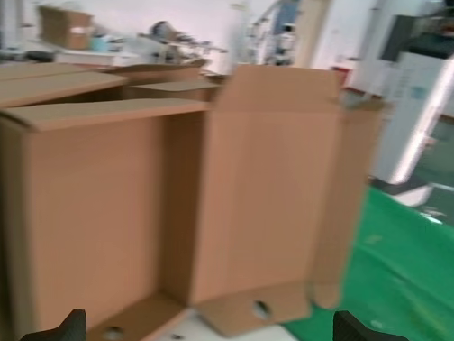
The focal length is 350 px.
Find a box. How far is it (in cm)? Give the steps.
Position in the image: (67, 28)
Edges: (41, 24), (91, 33)
Size in pixels = √((91 - 41)² + (33 - 24)²) = 51 px
Actual size ≈ 41.6 cm
Distance from the camera = focal length × actual size / size in pixels = 350 × 41.6 / 51 = 285.5 cm
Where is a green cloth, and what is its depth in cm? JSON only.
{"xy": [407, 277], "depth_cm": 57.1}
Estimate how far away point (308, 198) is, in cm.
44.2
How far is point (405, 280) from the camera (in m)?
0.562
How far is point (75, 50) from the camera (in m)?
2.779
